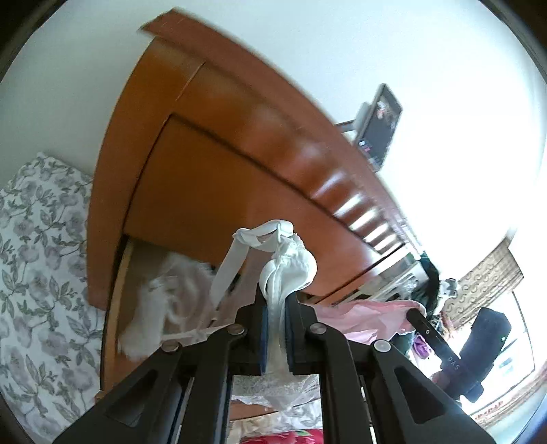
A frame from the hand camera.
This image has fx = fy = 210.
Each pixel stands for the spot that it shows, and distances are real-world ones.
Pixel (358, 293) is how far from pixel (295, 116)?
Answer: It comes to 0.865 m.
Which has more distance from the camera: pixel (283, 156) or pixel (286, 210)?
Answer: Pixel (286, 210) sits farther back.
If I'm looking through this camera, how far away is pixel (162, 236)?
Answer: Somewhere near 0.213 m.
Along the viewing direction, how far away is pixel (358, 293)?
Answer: Estimated at 0.836 m.
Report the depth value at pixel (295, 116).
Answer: Somewhere near 0.124 m.
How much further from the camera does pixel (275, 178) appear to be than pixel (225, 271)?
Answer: Roughly 0.050 m.
